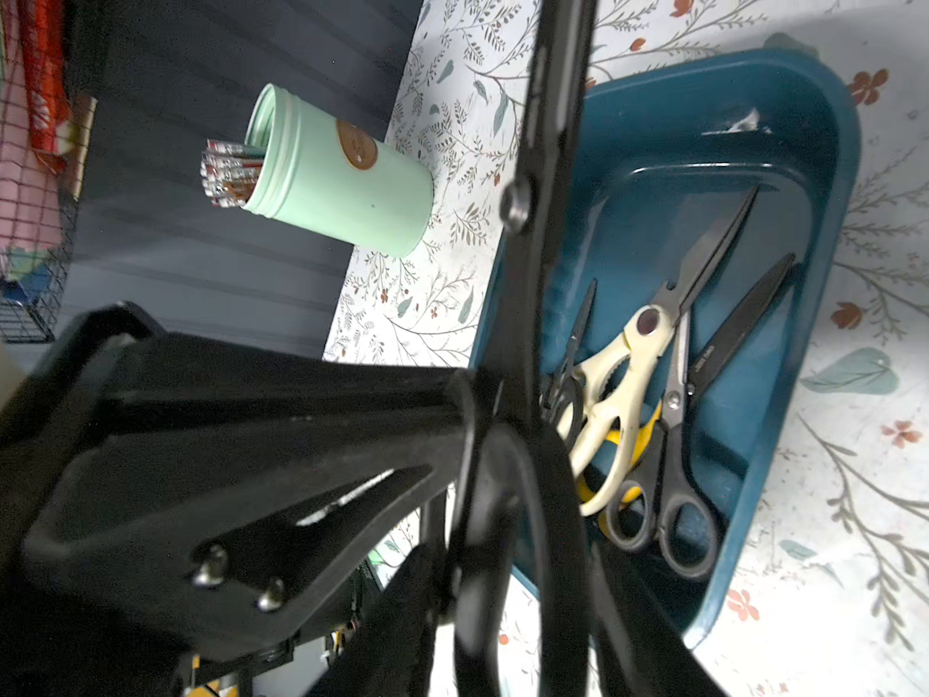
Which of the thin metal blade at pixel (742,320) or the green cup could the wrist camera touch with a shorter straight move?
the thin metal blade

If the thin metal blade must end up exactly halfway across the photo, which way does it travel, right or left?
left

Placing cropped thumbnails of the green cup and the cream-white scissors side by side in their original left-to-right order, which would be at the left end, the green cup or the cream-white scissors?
the green cup

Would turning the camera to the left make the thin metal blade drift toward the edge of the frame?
yes

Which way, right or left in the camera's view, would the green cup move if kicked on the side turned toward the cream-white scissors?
left

